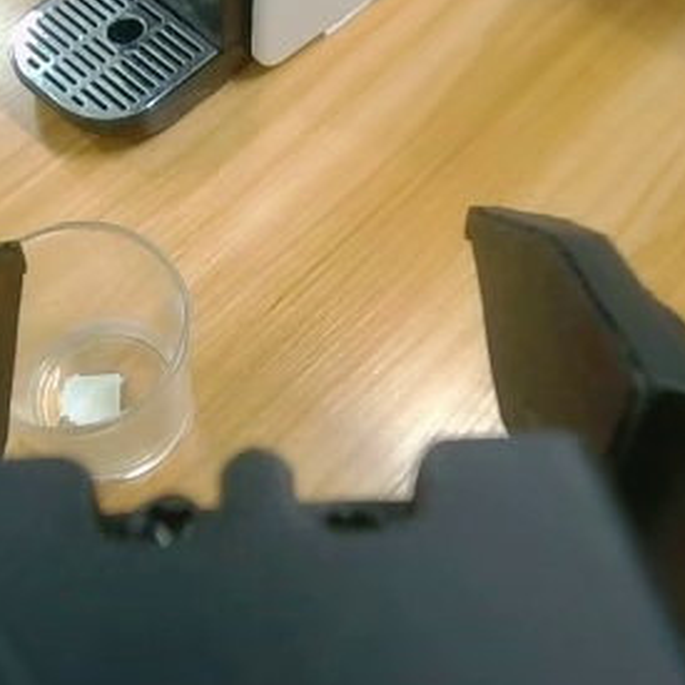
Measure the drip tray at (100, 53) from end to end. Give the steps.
True size: about 8.7 cm
Endpoints: (41, 5), (180, 110)
Apparent size = sqrt((180 - 41)^2 + (110 - 5)^2) = 174 px
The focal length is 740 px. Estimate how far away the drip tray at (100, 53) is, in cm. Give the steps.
Distance from the camera = focal length * true size / apparent size = 740 * 8.7 / 174 = 37.0 cm
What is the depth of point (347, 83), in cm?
37.1
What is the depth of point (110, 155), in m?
0.349
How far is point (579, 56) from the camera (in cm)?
38.1
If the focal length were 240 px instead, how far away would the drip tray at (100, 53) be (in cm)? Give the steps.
Distance from the camera = focal length * true size / apparent size = 240 * 8.7 / 174 = 12.0 cm
